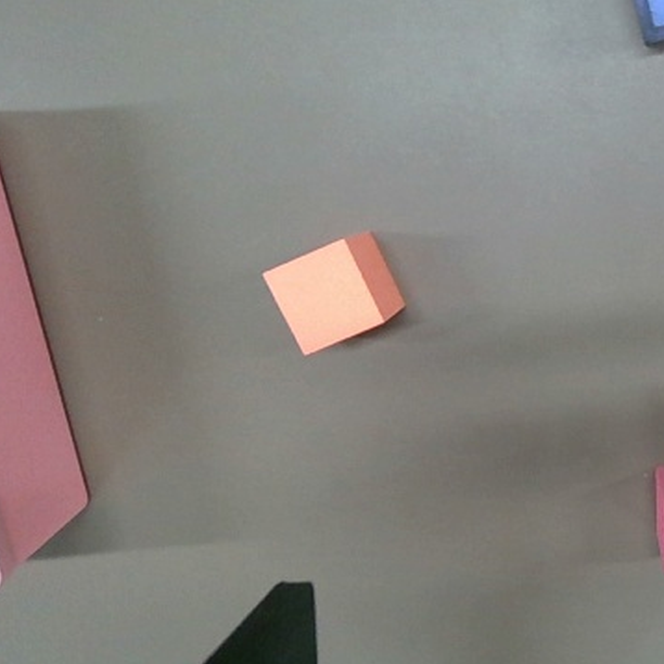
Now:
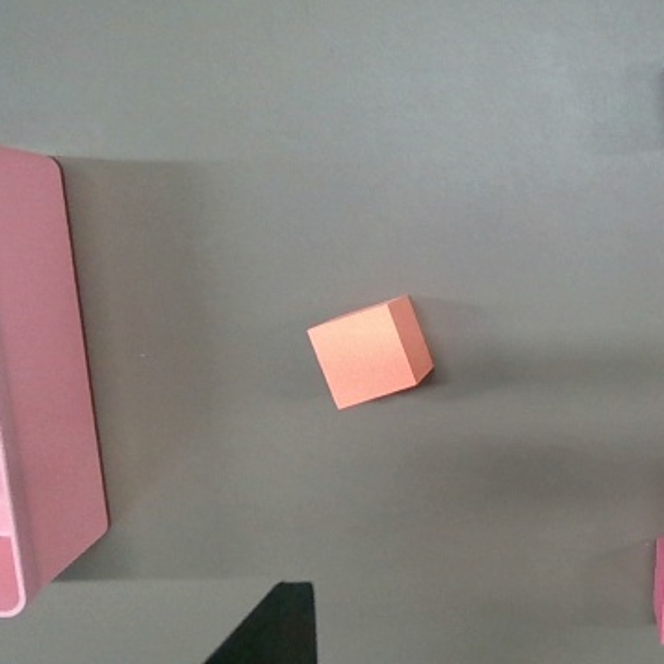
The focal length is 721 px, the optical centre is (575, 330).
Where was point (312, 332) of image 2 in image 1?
[269, 277]
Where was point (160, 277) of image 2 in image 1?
[108, 234]
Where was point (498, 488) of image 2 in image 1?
[484, 429]
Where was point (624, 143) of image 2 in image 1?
[584, 47]
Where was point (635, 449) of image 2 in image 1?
[624, 377]
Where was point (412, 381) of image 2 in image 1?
[380, 321]
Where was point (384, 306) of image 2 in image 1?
[344, 246]
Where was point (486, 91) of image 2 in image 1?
[431, 2]
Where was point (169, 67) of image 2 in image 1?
[87, 4]
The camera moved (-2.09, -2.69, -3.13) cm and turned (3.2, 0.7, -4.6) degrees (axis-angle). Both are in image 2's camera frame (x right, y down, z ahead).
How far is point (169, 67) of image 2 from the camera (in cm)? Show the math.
Match in image 1: (87, 4)
Lens distortion: small
With the camera's turn undone = (87, 4) rotated by (-3.2, -0.7, 4.6) degrees = (112, 12)
Disparity in x = 112 − 169 = -57 px
Pixels from centre = 112 − 575 = -463 px
Depth = (focal length × move right − pixels from centre × move ahead) ÷ disparity = (721 × (-2.09) − (-463) × (-3.13)) ÷ (-57) = (-1506.89 − 1449.19) ÷ (-57) = -2956.08 ÷ (-57) = 51.9 cm
